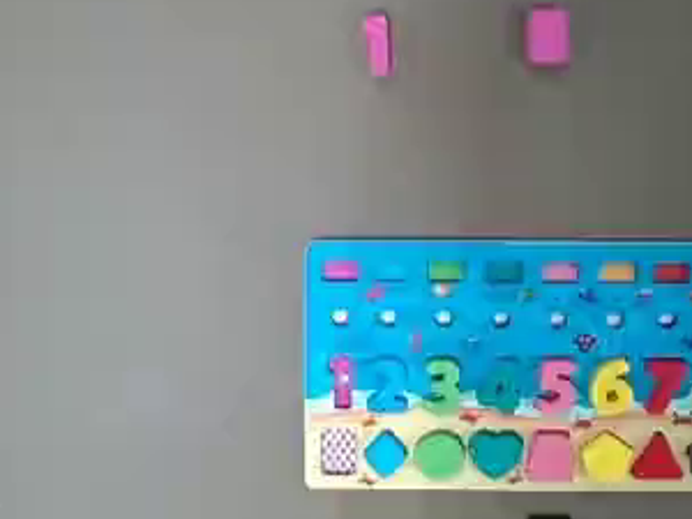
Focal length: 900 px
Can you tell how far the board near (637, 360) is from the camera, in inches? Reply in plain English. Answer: The board near (637, 360) appears at a camera distance of 24.6 inches.
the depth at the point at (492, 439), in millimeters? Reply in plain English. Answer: From where the picture was taken, the point at (492, 439) is about 635 millimeters away.
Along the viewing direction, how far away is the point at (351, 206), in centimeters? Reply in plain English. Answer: The range from the camera to the point at (351, 206) is 60.1 centimeters.
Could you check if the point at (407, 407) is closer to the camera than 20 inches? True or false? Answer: false
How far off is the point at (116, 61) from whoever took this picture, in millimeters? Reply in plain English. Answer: From the lens, the point at (116, 61) is about 578 millimeters away.
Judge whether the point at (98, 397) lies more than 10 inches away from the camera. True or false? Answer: true
